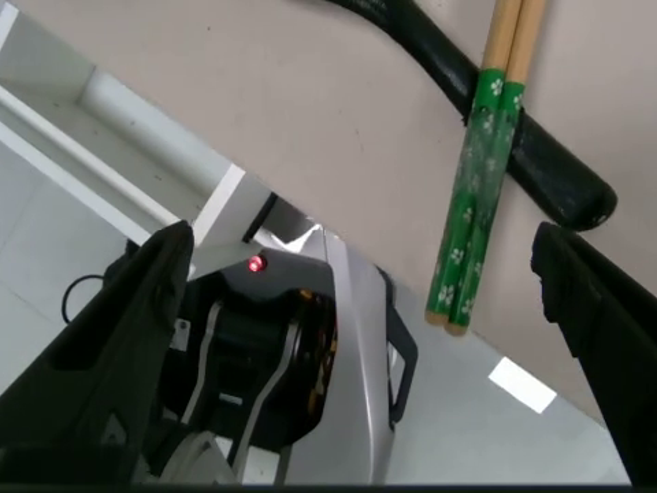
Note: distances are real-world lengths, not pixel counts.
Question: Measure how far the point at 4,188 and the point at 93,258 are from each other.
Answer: The distance is about 27.7 cm.

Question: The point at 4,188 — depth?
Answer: Maybe 107.3 cm.

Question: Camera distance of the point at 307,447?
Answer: Roughly 76.3 cm.

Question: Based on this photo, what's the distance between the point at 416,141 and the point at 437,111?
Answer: About 1.2 cm apart.

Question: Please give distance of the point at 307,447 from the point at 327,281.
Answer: Somewhere around 28.7 cm.

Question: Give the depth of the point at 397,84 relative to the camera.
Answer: 15.0 cm.

